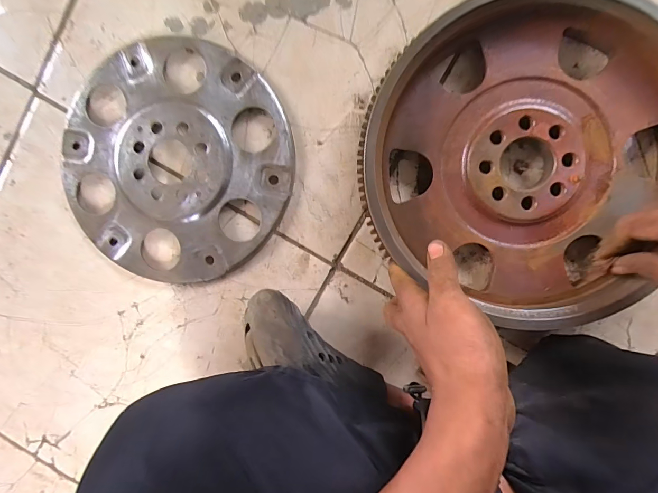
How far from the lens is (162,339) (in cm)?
41.7

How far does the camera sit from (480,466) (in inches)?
7.78

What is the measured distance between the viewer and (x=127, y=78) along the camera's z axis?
38.5 cm

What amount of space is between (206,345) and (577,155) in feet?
1.448

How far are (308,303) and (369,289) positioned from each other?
2.76 inches

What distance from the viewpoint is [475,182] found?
0.350m

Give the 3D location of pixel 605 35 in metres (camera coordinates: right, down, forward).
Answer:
(0.256, -0.195, 0.325)

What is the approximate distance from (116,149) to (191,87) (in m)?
0.109

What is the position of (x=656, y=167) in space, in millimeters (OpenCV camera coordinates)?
(328, -79, 352)

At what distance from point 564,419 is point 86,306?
1.684ft

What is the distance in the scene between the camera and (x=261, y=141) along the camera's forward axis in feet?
1.267

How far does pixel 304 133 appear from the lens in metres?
0.384

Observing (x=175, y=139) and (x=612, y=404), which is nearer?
(x=612, y=404)

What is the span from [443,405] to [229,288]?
273mm

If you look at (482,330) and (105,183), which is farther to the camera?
(105,183)

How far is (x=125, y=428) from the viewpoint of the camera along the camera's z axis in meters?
0.225

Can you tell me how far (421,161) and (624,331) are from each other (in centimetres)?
28.2

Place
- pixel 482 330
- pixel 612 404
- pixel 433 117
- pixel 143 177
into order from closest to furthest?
pixel 482 330
pixel 612 404
pixel 433 117
pixel 143 177

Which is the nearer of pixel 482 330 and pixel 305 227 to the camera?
pixel 482 330

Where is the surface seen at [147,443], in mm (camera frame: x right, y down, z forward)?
(-108, 118, 210)

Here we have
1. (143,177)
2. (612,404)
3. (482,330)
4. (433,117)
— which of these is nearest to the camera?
(482,330)

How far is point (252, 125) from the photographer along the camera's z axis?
38.5 cm

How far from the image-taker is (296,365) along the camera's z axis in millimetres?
310
